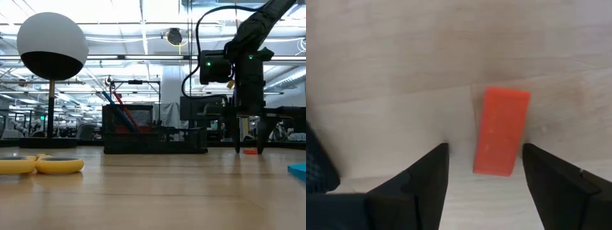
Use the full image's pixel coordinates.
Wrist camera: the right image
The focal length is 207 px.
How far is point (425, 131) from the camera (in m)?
0.09
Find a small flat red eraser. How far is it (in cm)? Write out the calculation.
Location: (501, 129)
Opposite edges: (479, 129), (522, 135)
Apparent size = √((522 - 479)² + (135 - 129)²) = 43 px
True size ≈ 1.8 cm
Depth = focal length × true size / apparent size = 207 × 1.8 / 43 = 8.7 cm
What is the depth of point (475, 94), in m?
0.09
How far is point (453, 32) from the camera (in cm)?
7.6
